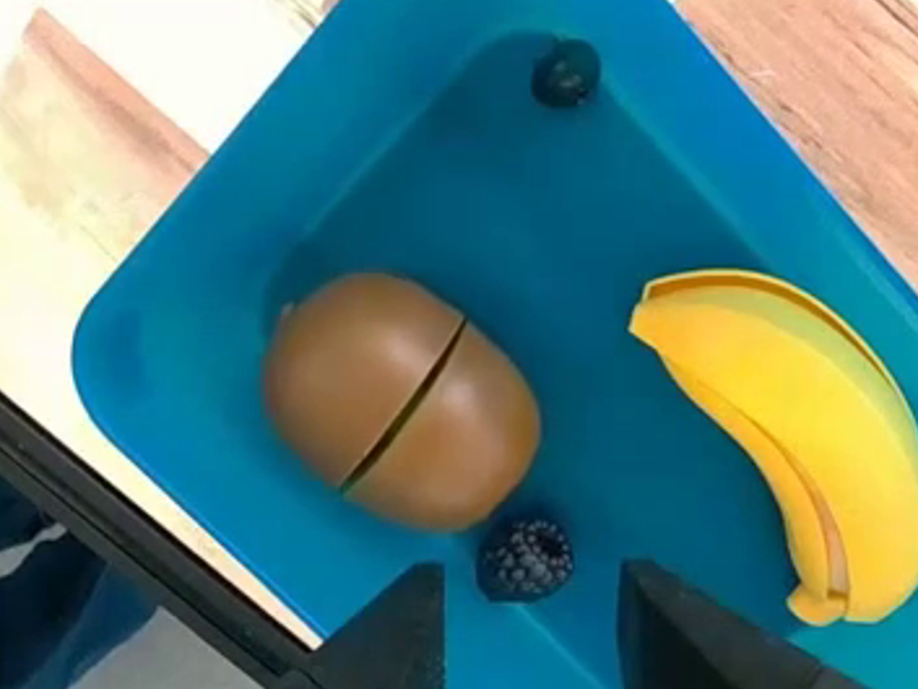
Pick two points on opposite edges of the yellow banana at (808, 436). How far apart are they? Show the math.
True size ≈ 8.6 cm
Endpoints: (713, 270), (903, 601)
Size in pixels = √((903 - 713)² + (601 - 270)²) = 382 px
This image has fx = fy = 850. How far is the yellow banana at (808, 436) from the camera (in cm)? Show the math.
Distance = focal length · true size / size in pixels = 850 · 8.6 / 382 = 19.1 cm
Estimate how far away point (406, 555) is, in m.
0.21
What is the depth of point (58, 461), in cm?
24.6
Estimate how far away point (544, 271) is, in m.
0.21
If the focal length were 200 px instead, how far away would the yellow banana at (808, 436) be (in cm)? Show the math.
Distance = focal length · true size / size in pixels = 200 · 8.6 / 382 = 4.5 cm
